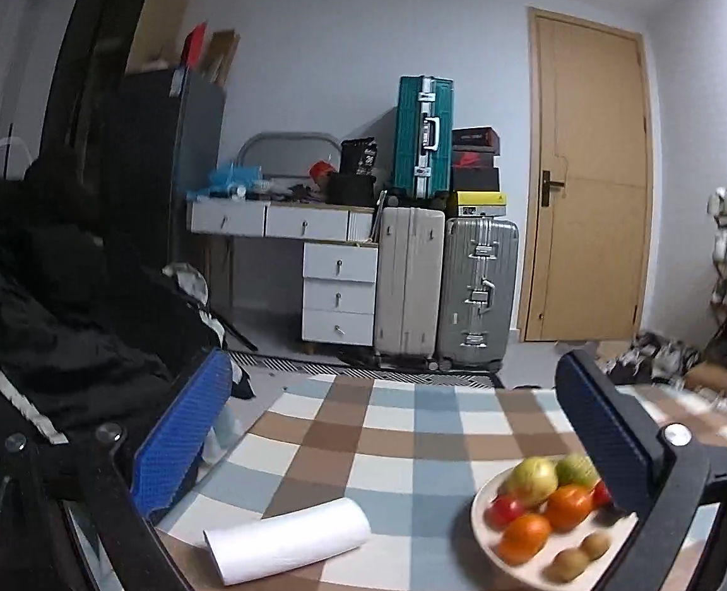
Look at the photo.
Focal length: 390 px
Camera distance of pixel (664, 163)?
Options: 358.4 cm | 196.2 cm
196.2 cm

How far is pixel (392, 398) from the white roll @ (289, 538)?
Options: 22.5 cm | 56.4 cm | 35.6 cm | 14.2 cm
35.6 cm

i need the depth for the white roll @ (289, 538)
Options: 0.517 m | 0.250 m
0.250 m

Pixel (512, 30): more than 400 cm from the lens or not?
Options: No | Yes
No

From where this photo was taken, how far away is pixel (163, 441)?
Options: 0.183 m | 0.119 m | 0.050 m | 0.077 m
0.077 m

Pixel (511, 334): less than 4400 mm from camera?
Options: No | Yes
Yes

